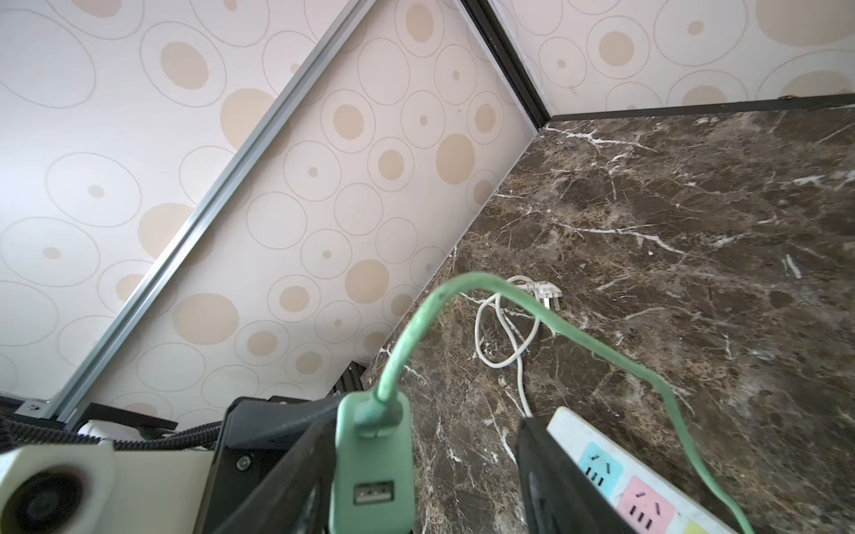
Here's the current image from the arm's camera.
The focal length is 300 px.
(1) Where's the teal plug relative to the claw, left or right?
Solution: Left.
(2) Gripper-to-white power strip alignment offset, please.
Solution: Right by 7.7 inches and down by 7.9 inches.
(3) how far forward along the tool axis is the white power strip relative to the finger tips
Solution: Approximately 3.3 inches.
